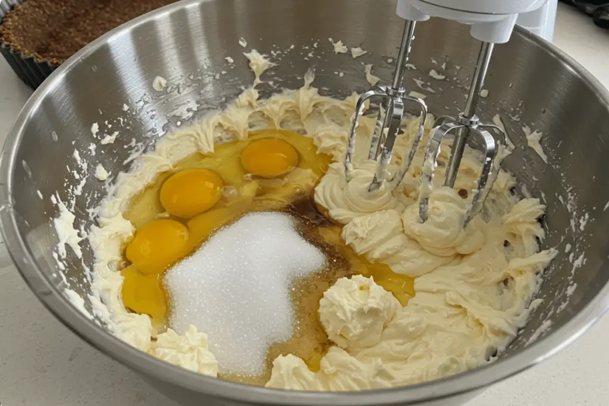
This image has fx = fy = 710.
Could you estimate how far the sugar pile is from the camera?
The camera is 409 mm from the sugar pile.
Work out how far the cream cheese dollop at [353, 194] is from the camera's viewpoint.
Roughly 448 mm.
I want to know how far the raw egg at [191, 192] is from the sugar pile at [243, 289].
~82 mm
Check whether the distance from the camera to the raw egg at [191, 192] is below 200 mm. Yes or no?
no
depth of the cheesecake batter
432 mm, roughly.
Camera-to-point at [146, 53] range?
Around 442 mm.
